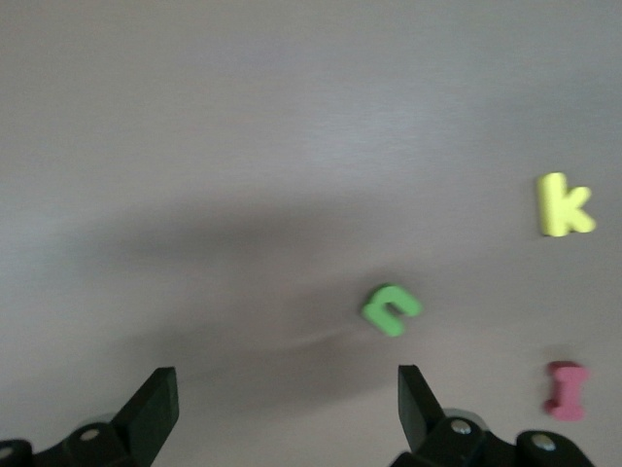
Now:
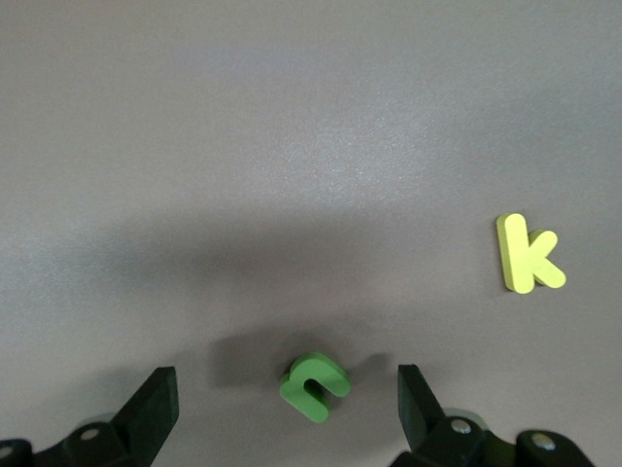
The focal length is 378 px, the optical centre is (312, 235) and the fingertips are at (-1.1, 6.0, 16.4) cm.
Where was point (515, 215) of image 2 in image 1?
[554, 174]
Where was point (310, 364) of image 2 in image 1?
[388, 290]
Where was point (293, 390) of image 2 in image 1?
[374, 310]
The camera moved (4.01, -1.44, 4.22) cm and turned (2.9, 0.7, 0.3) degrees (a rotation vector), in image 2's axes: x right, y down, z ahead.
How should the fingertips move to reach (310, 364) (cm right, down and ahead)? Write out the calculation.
Match in image 1: (388, 290)
Lens distortion: small
Without the rotation = (388, 290) rotated by (-2.9, -0.7, -0.3) degrees = (384, 309)
Disparity in x = 384 - 310 = 74 px
Pixels from centre = 384 - 312 = 72 px
Depth = (focal length * move right - pixels from centre * move ahead) / disparity = (378 * 4.01 - 72 * 4.22) / 74 = (1515.78 - 303.84) / 74 = 1211.94 / 74 = 16.4 cm
Right of the camera = (x - centre x) * depth / focal length = (310 - 312) * 16.4 / 378 = -0.1 cm
Down from the camera = (y - centre y) * depth / focal length = (364 - 235) * 16.4 / 378 = 5.6 cm
From the fingertips = (right, down, depth) - fingertips = (-0.1, 5.6, 16.4) - (-1.1, 6.0, 16.4) = (1.0, -0.4, 0.0) cm
Between the fingers? yes
